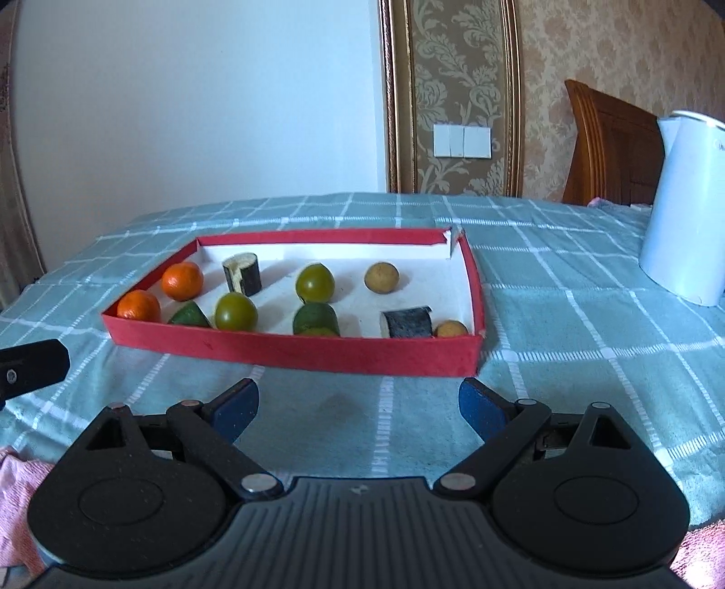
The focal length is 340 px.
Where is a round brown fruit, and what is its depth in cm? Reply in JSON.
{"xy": [381, 277], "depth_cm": 29.3}
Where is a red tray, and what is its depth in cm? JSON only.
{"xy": [421, 254], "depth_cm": 35.8}
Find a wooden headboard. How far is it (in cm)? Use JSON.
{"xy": [617, 158], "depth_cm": 81.1}
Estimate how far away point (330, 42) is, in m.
0.703
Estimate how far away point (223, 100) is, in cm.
73.9
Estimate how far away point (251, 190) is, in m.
0.877
